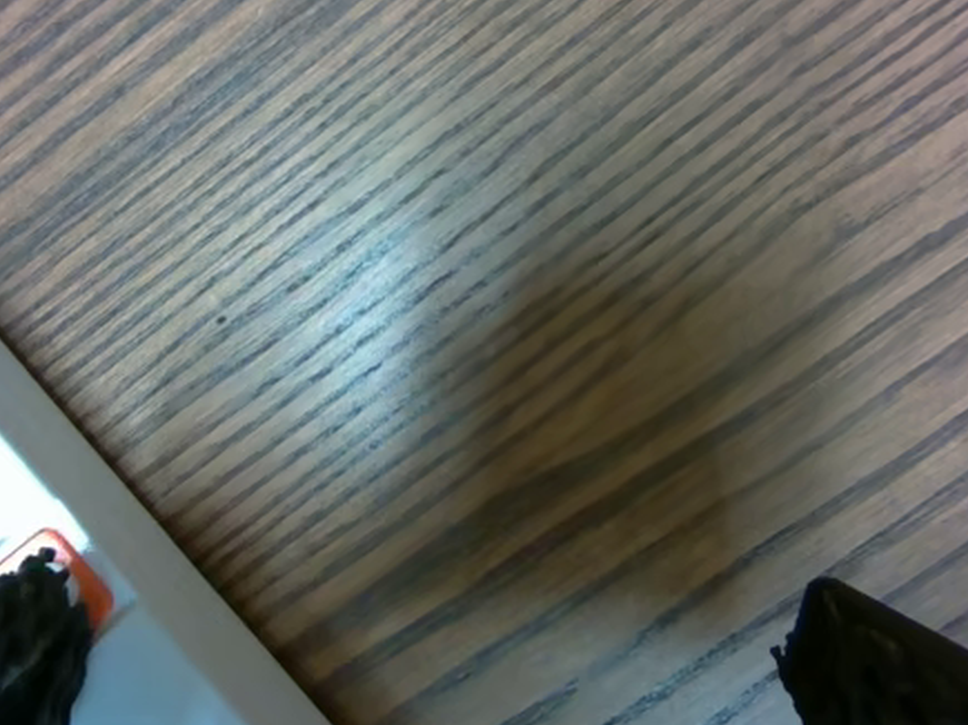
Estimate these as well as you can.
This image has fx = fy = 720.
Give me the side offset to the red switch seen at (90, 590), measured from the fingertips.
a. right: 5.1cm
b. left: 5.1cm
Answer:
b
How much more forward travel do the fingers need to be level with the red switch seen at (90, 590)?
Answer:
0.7cm
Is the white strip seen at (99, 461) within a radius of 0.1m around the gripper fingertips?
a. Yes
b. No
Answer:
a
